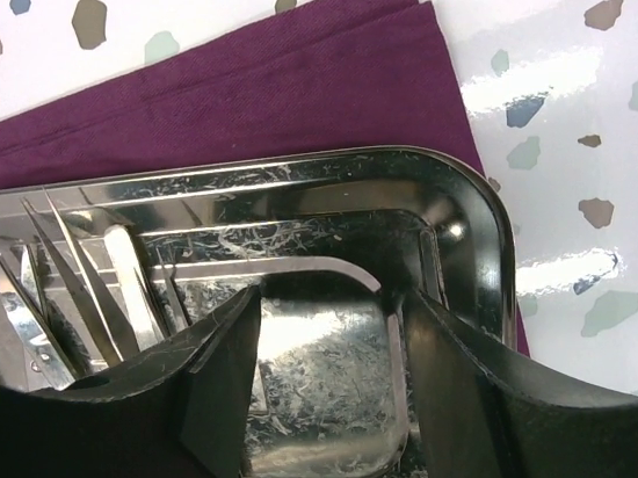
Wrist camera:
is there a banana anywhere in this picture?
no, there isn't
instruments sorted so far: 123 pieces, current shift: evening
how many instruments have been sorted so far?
123 pieces
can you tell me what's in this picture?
a gripper's two dark fingers are over a shiny metal tray with some slim metal instruments on the left, next to a folded purple cloth on a white surface with speckled patches.
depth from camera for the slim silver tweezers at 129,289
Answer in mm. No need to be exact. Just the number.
164
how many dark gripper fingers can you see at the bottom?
two
